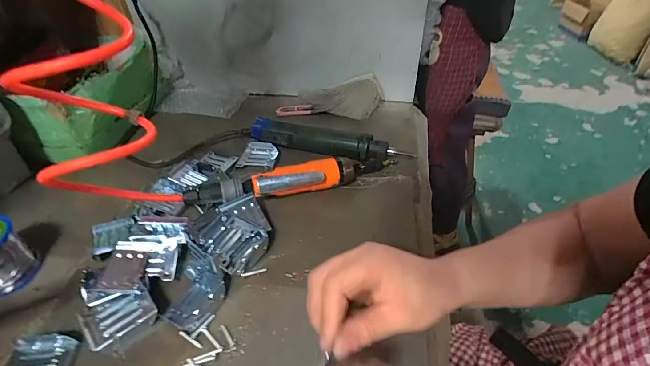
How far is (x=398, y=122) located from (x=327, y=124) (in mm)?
131

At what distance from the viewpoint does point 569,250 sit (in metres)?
0.32

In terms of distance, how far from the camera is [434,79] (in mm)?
857

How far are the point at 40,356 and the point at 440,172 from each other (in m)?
1.00

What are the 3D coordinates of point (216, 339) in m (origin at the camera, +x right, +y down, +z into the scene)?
(-0.103, 0.149, 0.335)

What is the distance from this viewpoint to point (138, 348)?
334mm

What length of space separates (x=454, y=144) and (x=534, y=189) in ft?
2.48

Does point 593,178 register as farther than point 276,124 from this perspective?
Yes

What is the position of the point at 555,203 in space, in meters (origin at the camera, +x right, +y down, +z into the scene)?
(0.972, 0.085, 1.483)

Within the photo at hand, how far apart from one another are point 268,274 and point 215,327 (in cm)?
7.5

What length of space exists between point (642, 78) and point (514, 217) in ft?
4.60

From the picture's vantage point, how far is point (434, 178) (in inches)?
42.97

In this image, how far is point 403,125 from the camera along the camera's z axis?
63.8 cm

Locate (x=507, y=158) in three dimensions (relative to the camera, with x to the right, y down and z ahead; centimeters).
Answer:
(88.2, -11.9, 170.1)

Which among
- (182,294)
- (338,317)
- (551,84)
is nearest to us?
(338,317)

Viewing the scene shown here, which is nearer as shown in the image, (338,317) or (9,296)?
(338,317)

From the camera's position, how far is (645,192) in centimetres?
30.4

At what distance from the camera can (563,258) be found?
0.32 metres

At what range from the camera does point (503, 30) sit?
0.87m

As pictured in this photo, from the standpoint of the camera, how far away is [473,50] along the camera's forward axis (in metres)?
0.86

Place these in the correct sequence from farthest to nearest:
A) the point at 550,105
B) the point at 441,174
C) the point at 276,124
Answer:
1. the point at 550,105
2. the point at 441,174
3. the point at 276,124

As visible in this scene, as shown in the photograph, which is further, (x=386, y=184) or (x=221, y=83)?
(x=221, y=83)

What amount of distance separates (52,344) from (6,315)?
0.09 m
